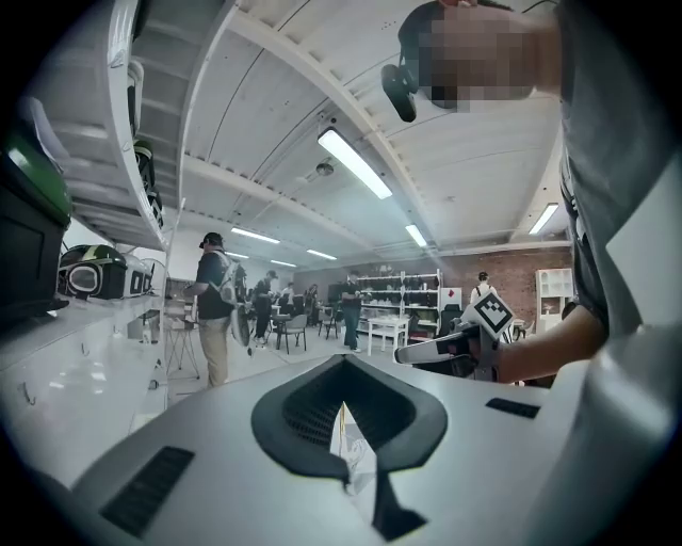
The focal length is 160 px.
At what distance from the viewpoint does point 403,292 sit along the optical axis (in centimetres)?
414.4

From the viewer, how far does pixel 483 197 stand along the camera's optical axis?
81.91 inches

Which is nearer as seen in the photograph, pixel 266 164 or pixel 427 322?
pixel 266 164

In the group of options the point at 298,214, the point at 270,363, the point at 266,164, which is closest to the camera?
the point at 266,164

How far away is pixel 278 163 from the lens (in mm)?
1916

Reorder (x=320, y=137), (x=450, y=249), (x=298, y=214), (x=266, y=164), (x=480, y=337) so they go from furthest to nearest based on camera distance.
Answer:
(x=450, y=249), (x=298, y=214), (x=266, y=164), (x=320, y=137), (x=480, y=337)

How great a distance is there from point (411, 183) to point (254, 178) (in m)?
2.415

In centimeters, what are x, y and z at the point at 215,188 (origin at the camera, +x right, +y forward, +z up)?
(-220.9, 223.8, 149.7)

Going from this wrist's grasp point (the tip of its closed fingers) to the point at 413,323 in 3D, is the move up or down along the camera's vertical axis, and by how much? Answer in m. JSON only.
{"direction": "down", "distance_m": 1.244}

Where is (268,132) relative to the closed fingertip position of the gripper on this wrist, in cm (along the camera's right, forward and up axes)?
(-83.4, 129.0, 165.0)

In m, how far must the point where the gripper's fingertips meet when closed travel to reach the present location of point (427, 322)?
4.286

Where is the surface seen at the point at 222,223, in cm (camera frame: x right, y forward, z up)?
(-303.5, 349.6, 126.3)

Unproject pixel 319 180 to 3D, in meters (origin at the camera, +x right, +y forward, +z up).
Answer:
(-0.332, 2.295, 1.430)

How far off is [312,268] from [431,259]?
357.1 cm

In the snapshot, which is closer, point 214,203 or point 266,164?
point 266,164

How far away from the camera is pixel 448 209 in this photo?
2.638 meters

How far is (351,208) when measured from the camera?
3.053 meters

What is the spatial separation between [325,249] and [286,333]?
2.833 m

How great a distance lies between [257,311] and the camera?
329.0cm

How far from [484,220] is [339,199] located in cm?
313.8

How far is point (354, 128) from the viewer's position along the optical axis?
4.533 feet

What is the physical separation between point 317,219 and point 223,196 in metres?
1.937

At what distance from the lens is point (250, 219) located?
3.504 meters

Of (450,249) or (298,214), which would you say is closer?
(298,214)

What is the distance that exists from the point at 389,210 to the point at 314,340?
11.385ft

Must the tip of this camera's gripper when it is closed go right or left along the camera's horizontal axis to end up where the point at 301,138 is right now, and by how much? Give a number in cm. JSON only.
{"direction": "left", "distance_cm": 46.6}

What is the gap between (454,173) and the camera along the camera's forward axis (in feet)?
5.813
